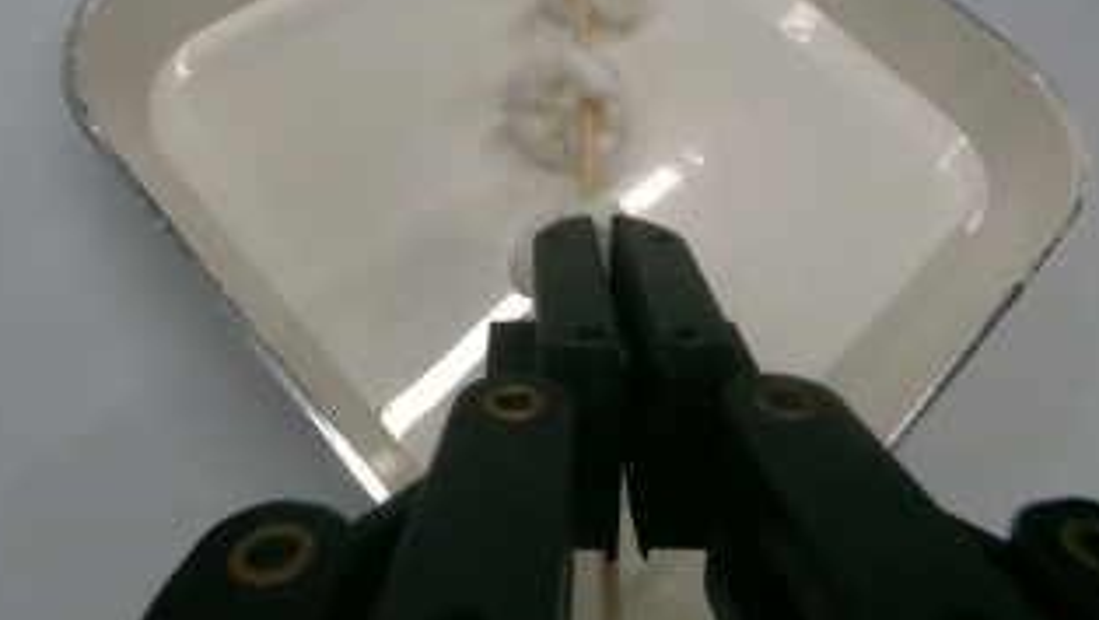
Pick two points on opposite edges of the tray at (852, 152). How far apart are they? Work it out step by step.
Physical size ≈ 17.6 cm
Opposite edges: (134, 186), (1053, 92)
Size in pixels = sqrt((1053 - 134)^2 + (186 - 92)^2) = 924 px
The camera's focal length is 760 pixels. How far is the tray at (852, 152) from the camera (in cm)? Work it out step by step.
Depth = focal length * physical size / size in pixels = 760 * 17.6 / 924 = 14.5 cm
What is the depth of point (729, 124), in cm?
16.0
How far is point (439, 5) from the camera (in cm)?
16.4
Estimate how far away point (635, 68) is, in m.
0.163
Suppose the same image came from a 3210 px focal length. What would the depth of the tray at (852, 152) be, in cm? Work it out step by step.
Depth = focal length * physical size / size in pixels = 3210 * 17.6 / 924 = 61.1 cm
